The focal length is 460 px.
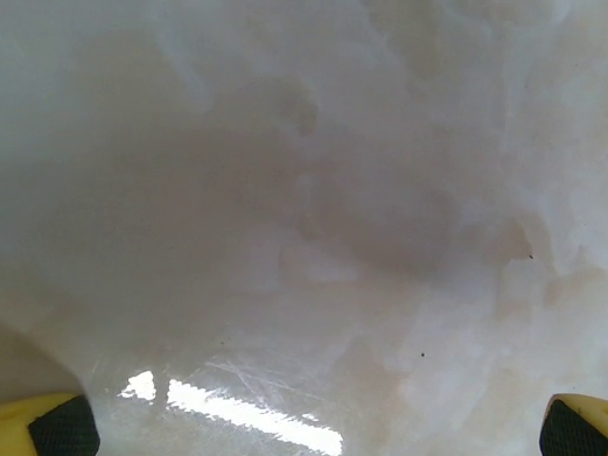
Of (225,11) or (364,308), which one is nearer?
(225,11)

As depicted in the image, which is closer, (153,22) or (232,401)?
(153,22)

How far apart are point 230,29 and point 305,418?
3.41 inches

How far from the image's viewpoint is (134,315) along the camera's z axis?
9.1cm

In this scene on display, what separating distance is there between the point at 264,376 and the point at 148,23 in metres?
0.075

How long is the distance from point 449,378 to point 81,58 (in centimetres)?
11.1

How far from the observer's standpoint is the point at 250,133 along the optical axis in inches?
3.56

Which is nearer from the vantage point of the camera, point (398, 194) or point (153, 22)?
point (153, 22)

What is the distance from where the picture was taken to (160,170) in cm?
8.7

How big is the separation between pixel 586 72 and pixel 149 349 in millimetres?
121

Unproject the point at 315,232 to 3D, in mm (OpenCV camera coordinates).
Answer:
(3, 1, 99)

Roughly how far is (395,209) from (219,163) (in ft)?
0.132

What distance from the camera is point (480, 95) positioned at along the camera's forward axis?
0.104m

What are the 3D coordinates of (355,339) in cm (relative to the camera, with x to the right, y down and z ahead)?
(1.2, 2.7, 10.8)

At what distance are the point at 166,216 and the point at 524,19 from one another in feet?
0.294

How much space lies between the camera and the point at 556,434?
0.282ft

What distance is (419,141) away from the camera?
10.2cm

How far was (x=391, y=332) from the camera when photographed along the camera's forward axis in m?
0.111

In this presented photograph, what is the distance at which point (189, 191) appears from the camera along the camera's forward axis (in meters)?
0.089

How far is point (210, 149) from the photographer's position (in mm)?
89

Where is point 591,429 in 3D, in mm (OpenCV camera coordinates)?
(49, 34, 75)
